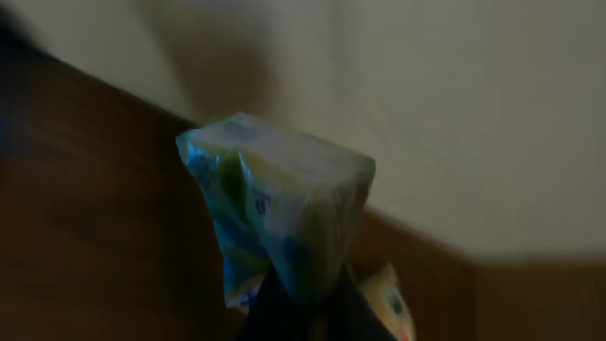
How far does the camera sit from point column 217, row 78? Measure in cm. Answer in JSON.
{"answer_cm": 22.2}

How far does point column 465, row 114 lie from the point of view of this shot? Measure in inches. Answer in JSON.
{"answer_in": 8.7}

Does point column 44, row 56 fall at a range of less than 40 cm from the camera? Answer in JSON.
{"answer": true}

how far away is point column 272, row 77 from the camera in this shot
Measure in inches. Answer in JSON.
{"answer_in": 8.4}

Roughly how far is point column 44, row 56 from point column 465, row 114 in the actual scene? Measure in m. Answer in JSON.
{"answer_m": 0.310}

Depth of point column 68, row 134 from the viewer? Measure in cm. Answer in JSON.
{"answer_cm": 22.3}

